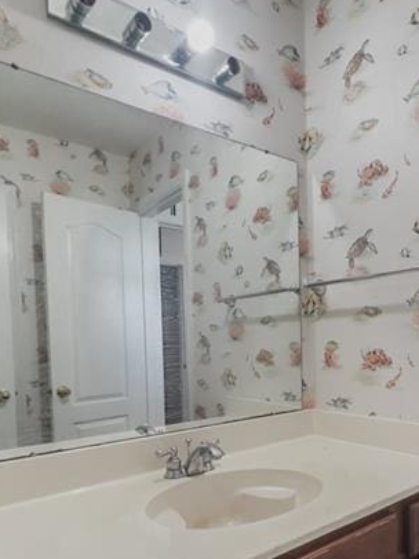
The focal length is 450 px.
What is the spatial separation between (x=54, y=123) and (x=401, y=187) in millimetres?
992

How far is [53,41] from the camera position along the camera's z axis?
4.02 ft

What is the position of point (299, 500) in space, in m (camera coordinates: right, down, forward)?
(0.25, 0.61, 1.12)

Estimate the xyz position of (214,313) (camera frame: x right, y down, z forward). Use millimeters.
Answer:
(19, 124, 1461)

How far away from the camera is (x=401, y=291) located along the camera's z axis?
4.46ft

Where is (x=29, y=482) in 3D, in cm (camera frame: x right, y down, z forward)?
(-42, 48, 100)

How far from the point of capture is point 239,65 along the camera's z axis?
154cm

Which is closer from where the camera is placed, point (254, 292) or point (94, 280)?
point (94, 280)

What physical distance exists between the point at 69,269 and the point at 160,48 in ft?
2.20

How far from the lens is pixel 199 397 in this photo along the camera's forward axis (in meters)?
1.36

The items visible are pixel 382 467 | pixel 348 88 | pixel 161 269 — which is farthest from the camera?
pixel 348 88

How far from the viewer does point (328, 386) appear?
60.6 inches

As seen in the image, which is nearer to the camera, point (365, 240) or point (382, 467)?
point (382, 467)

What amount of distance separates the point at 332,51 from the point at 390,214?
630 millimetres

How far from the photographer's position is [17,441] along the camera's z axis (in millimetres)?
1036

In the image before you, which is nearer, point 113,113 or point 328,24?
point 113,113

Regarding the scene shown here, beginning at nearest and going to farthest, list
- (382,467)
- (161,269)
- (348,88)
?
(382,467), (161,269), (348,88)

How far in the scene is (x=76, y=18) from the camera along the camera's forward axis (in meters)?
1.24

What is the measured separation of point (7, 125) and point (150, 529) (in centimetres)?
98

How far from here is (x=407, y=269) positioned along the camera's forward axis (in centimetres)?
134

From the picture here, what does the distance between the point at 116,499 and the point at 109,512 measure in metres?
0.08

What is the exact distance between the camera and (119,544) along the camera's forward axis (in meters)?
0.75

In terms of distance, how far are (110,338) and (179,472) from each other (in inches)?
16.2
